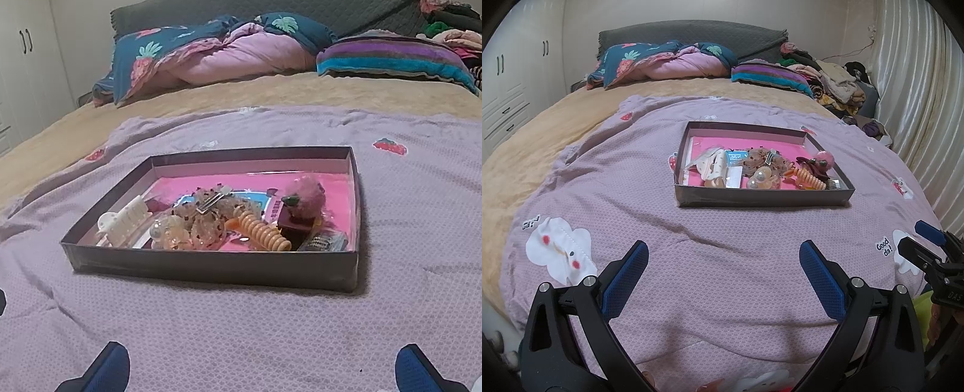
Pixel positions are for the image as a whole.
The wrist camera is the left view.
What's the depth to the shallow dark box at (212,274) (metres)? 0.278 metres.
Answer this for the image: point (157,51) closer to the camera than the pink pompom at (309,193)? No.
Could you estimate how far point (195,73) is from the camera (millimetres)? 1353 millimetres.
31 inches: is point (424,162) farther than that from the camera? No.
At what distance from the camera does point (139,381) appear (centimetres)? 20.1 centimetres.
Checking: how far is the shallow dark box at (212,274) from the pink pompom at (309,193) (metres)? 0.109 metres.
